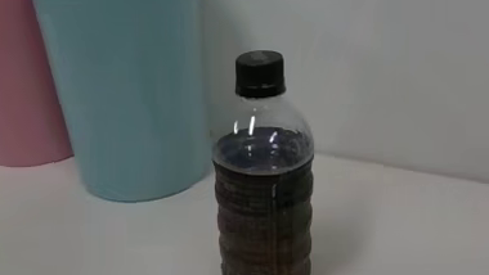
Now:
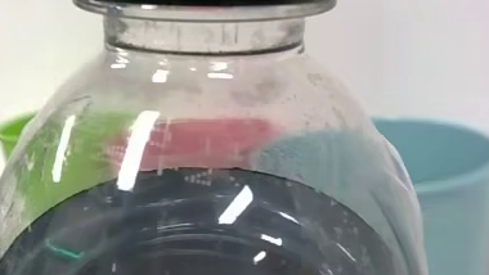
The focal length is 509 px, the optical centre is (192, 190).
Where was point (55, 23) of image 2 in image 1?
out of view
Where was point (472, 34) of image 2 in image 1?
out of view
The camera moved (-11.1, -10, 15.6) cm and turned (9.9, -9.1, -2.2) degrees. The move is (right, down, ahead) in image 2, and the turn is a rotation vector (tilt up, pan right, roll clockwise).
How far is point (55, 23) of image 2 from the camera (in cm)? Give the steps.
Same point in image 1: out of view, so can't triangulate
Depth by eye ~ 64.9 cm
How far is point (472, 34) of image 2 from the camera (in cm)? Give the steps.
Same point in image 1: out of view, so can't triangulate
Depth by eye ~ 36.3 cm
